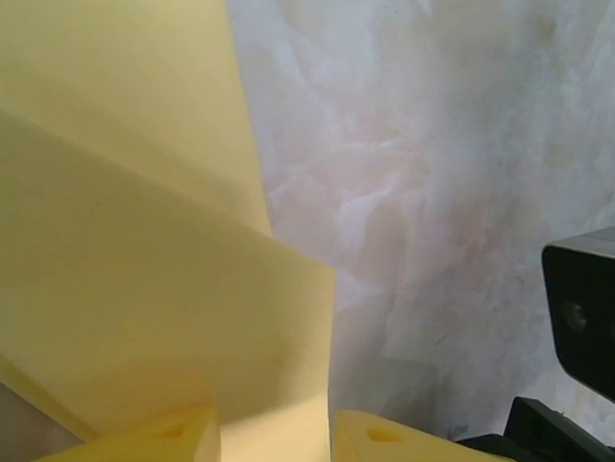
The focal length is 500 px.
Taking depth into account, what's the distance between the spot at (215, 327) and the spot at (16, 88)?
[A] 53 mm
[B] 5 mm
[C] 24 mm
[D] 11 mm
Answer: [A]
Less than 58 mm between the lens and the spot at (94, 383)?
[A] No
[B] Yes
Answer: [A]
For this image, determine the depth of the spot at (113, 372).
[A] 43 mm
[B] 83 mm
[C] 161 mm
[D] 22 mm
Answer: [B]
Q: distance between the spot at (113, 372) and the spot at (557, 160)?
[A] 53 mm
[B] 102 mm
[C] 199 mm
Answer: [C]
quick check: the spot at (468, 285) or the spot at (16, 88) closer to cam?
[A] the spot at (16, 88)
[B] the spot at (468, 285)
Answer: [A]
Tell me if the spot at (604, 316) is nearer to the camera than 200 mm.
[A] Yes
[B] No
Answer: [A]
Please tell me the depth of the spot at (215, 327) as seen from the camera.
[A] 50 mm
[B] 178 mm
[C] 95 mm
[D] 333 mm
Answer: [C]
